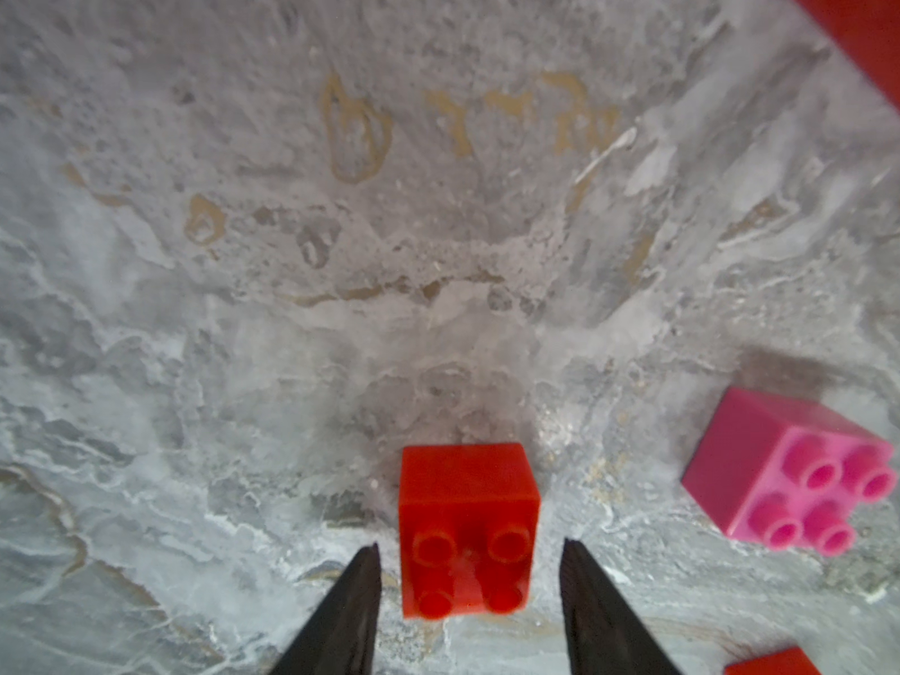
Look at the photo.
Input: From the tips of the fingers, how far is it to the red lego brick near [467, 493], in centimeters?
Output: 2.5 centimeters
